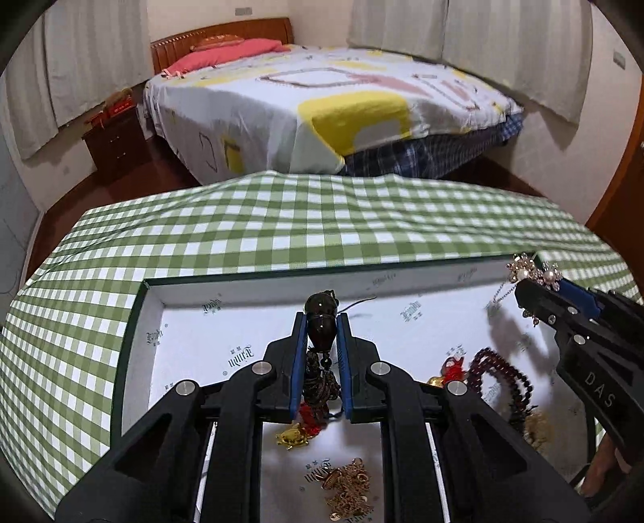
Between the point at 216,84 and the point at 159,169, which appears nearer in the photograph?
the point at 216,84

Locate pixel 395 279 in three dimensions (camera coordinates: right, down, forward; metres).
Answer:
(0.052, 0.013, 0.169)

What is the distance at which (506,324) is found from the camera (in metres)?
0.159

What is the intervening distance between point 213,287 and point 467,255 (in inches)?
8.13

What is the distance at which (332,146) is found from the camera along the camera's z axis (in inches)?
12.13

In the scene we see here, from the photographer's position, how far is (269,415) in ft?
0.205

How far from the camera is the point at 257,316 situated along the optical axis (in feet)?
0.560

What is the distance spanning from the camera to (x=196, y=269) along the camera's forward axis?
19.5 centimetres

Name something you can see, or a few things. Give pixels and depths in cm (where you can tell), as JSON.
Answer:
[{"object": "dark red beaded bracelet", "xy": [502, 376]}, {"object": "dark gourd-shaped pendant", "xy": [321, 322], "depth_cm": 11.9}, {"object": "small gold turtle charm", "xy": [292, 437], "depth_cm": 11.9}, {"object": "red pillow", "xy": [226, 54]}, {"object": "bed", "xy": [322, 104], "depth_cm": 28.8}, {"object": "shallow white-lined box tray", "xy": [193, 342], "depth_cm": 15.7}]

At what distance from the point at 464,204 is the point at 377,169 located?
0.579 ft

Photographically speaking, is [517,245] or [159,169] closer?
[517,245]

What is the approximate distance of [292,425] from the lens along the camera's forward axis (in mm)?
125

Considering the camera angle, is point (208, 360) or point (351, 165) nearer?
point (208, 360)

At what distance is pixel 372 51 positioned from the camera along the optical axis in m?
1.228

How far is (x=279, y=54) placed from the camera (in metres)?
1.210

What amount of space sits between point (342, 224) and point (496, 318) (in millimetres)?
163

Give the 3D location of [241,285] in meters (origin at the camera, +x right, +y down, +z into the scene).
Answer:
(-0.054, 0.016, 0.161)
